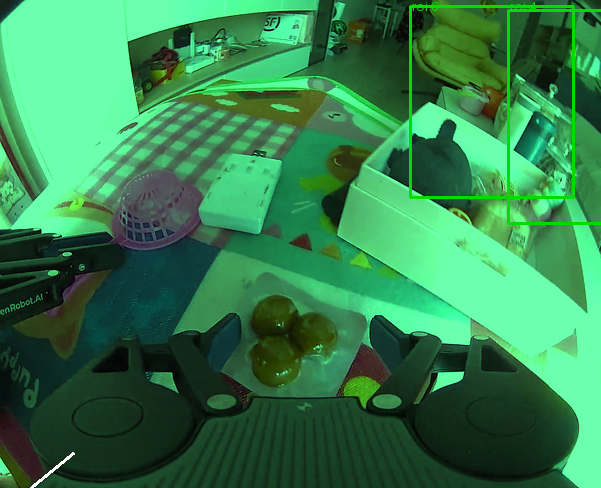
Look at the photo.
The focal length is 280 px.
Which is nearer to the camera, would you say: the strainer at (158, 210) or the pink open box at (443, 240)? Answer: The pink open box
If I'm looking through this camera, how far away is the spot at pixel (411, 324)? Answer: 17.7 cm
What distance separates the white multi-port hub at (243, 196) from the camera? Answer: 20.5 cm
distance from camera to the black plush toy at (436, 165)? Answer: 18.4 cm
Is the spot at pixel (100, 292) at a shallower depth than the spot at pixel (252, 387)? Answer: No
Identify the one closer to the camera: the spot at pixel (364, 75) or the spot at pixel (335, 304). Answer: The spot at pixel (335, 304)
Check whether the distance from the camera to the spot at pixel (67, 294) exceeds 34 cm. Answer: No
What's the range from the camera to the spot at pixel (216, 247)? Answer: 19.6 cm
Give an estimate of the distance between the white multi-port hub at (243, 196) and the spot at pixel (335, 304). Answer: 10.5 cm
